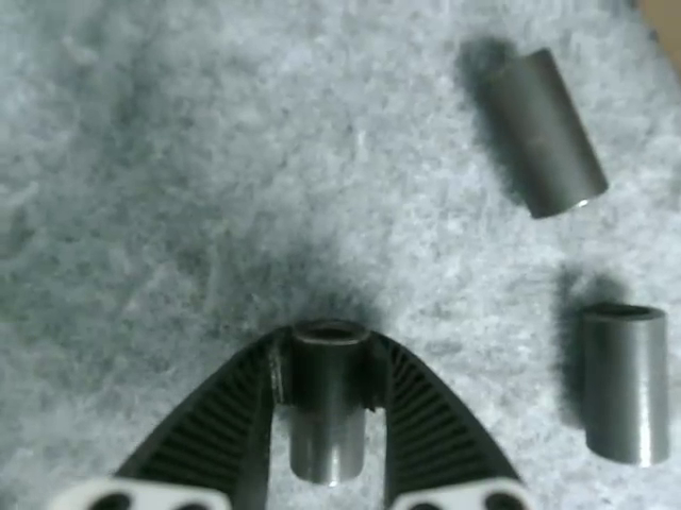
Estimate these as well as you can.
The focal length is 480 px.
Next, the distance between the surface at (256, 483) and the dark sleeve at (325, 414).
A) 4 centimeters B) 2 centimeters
B
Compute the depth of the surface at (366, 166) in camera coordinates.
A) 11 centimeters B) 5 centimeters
A
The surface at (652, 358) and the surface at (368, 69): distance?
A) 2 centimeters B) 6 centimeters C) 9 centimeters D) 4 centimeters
C
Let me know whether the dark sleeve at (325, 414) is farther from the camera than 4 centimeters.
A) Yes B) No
A
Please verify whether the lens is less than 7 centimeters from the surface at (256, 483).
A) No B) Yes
A
